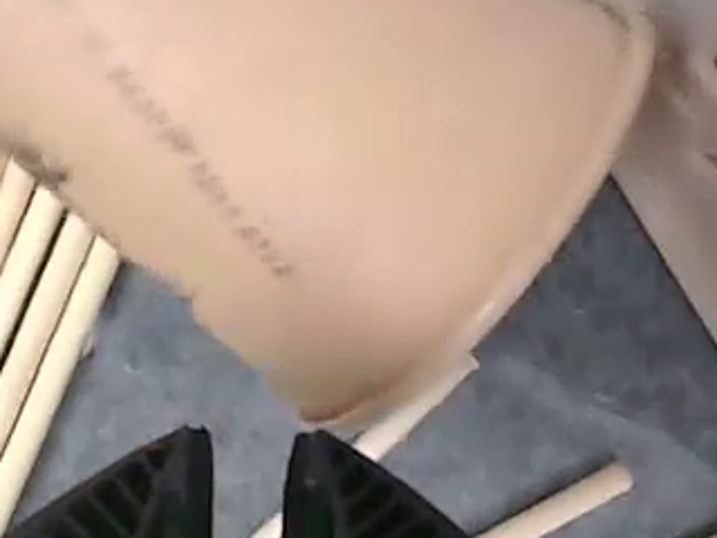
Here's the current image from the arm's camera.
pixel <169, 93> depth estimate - 11.8 cm
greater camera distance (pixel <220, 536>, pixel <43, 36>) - Pixel <220, 536>
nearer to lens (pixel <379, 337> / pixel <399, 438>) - Pixel <379, 337>
